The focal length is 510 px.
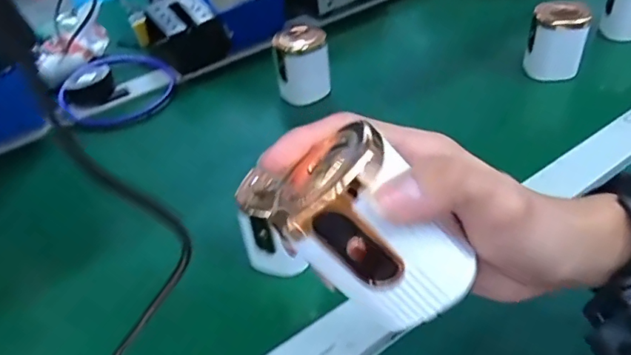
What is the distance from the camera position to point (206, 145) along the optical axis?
69.3 cm

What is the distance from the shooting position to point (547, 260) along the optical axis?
0.708 ft

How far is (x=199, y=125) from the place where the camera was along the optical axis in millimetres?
687

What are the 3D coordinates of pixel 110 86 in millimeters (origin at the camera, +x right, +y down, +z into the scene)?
(-261, -116, 651)

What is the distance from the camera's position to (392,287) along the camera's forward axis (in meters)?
0.203

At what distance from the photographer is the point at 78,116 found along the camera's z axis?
0.607 m

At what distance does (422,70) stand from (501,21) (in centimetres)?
16.5

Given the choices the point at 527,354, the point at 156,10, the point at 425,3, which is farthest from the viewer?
the point at 425,3

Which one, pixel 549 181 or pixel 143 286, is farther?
pixel 143 286

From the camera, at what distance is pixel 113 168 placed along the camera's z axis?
668 millimetres

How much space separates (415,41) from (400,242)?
26.55 inches

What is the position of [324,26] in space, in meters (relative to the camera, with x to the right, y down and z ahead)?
(0.013, -0.219, 0.743)

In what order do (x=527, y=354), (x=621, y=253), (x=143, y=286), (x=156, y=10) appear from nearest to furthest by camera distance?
(x=621, y=253), (x=527, y=354), (x=156, y=10), (x=143, y=286)

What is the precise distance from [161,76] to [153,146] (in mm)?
93

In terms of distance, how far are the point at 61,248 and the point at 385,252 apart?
61.2cm

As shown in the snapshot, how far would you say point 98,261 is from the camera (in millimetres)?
703

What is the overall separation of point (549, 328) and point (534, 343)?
0.014 meters

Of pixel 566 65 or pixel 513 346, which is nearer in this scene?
pixel 513 346

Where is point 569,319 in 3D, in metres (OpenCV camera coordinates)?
(0.160, 0.090, 0.323)

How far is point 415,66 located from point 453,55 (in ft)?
0.224

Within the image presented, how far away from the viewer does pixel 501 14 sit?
847 mm

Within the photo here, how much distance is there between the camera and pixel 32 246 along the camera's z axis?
0.665 m

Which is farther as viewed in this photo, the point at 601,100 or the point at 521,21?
the point at 521,21
